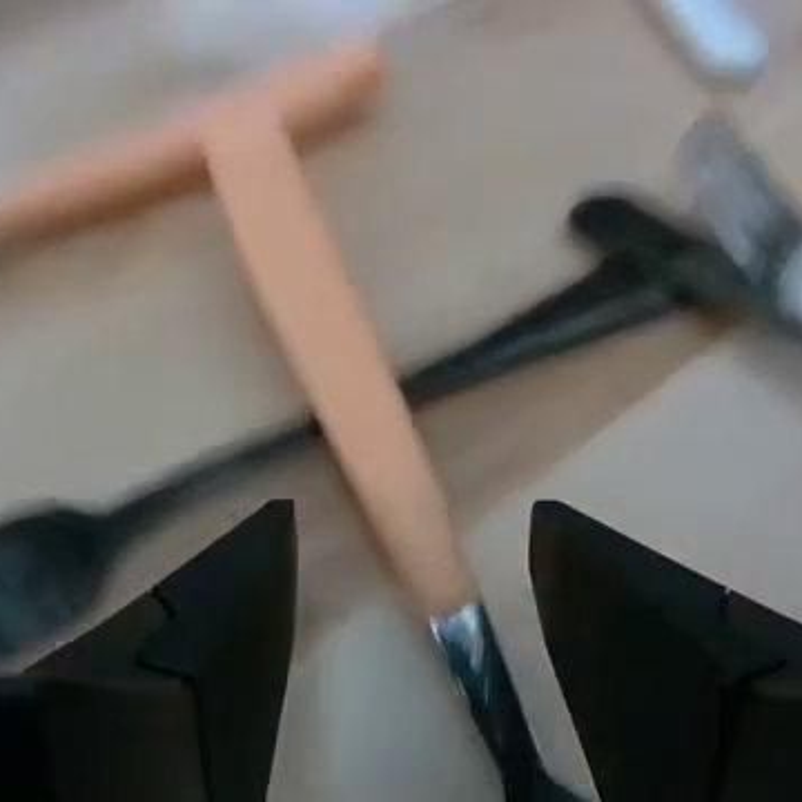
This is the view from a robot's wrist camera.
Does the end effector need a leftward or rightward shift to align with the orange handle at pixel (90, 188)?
left
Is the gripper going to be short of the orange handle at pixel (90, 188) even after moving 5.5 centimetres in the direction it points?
yes
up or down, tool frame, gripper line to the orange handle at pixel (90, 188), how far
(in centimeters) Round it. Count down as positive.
-5
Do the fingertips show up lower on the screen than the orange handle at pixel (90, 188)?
yes
